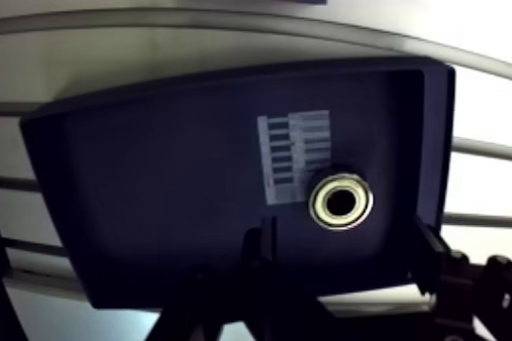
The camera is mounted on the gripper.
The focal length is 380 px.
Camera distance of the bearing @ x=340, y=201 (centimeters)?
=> 20.2 cm.
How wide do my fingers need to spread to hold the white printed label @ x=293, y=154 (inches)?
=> 1.4 in.
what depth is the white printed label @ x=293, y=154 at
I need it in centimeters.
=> 19.5 cm.
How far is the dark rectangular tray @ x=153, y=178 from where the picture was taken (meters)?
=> 0.201 m.
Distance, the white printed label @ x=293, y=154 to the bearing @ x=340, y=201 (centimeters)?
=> 3.6 cm.
